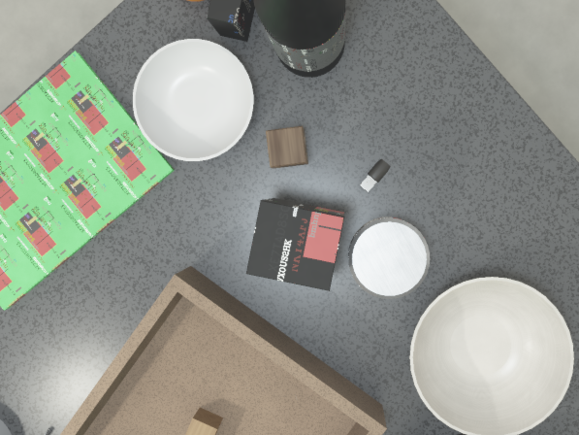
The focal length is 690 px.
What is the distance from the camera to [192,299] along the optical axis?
0.69 m

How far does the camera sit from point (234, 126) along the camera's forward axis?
73.9 centimetres

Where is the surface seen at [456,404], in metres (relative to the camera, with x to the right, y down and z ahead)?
(0.176, 0.197, 0.721)

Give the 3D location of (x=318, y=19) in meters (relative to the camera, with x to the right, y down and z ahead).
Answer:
(0.023, -0.156, 0.539)

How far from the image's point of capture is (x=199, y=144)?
745mm

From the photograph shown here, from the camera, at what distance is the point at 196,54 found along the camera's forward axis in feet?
2.41

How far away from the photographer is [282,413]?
75.8 centimetres

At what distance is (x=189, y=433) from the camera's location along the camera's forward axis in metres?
0.73

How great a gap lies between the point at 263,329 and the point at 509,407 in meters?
0.27

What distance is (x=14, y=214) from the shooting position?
764mm

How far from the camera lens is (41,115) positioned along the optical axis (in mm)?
757

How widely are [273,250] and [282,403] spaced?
21.9 cm

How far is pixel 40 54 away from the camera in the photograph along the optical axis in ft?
5.21

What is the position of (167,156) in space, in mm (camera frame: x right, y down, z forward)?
(-134, -67, 759)

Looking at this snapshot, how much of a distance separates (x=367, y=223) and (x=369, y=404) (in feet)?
0.62
